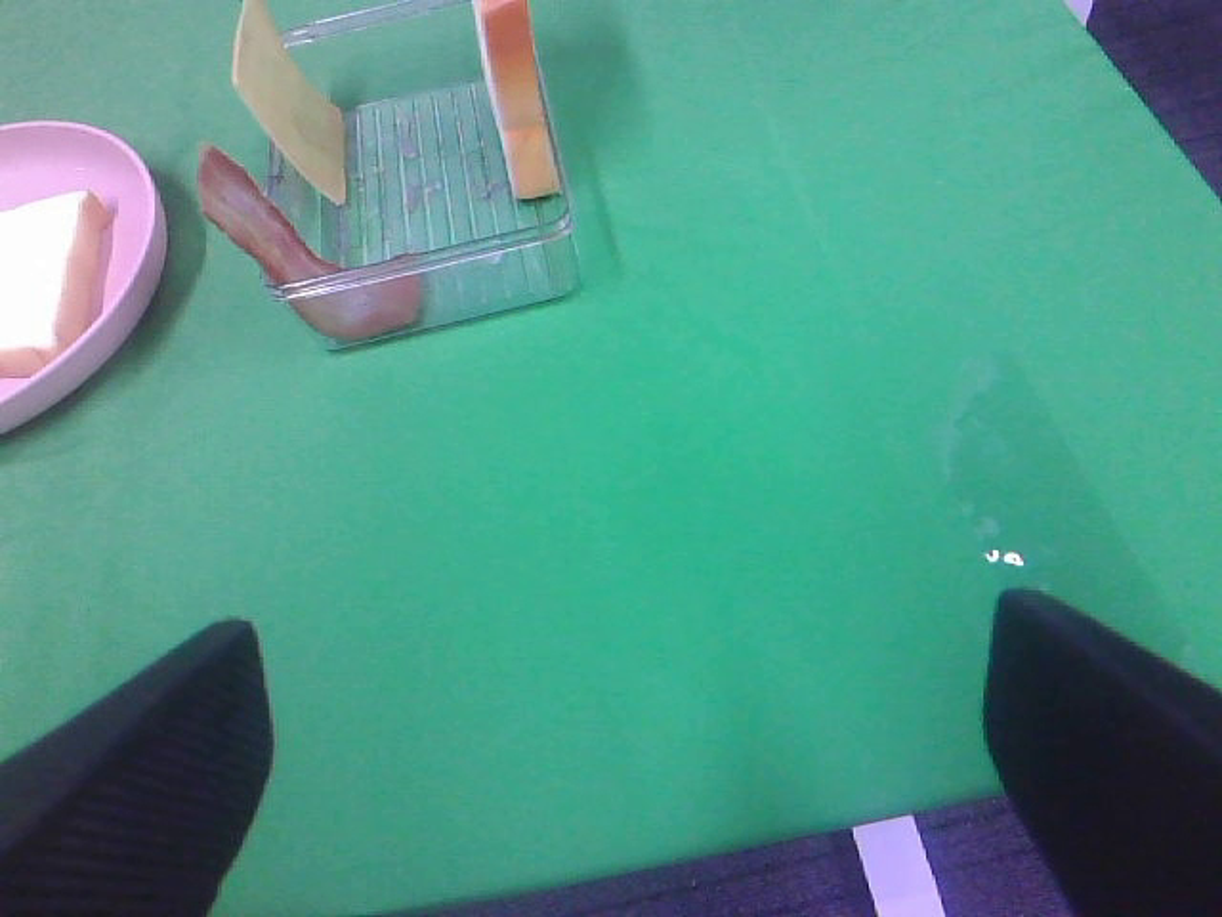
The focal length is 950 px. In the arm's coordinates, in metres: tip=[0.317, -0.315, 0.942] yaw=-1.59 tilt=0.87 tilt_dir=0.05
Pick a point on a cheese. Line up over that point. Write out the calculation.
Cheese: at (52, 258)
Going straight down, the gripper lands at: (652, 841)
Error right in the picture ≈ -0.277 m
Error up in the picture ≈ 0.262 m
Picture right, in the arm's axes = (cos(yaw), sin(yaw)) = (cos(-1.59), sin(-1.59)) = (-0.019, -1.000)
Picture up, in the arm's axes = (-sin(yaw), cos(yaw)) = (1.000, -0.019)
Move = error right · picture right + error up · picture up = -0.277 · (-0.019, -1.000) + 0.262 · (1.000, -0.019) = (0.267, 0.272) m
Target = tip + move = (0.317, -0.315) + (0.267, 0.272) = (0.584, -0.043) m
Distance to move = √(0.267² + 0.272²) = 0.381 m
Lined up before the move (within 0.02 m)? 0.381 ≥ 0.02, so no
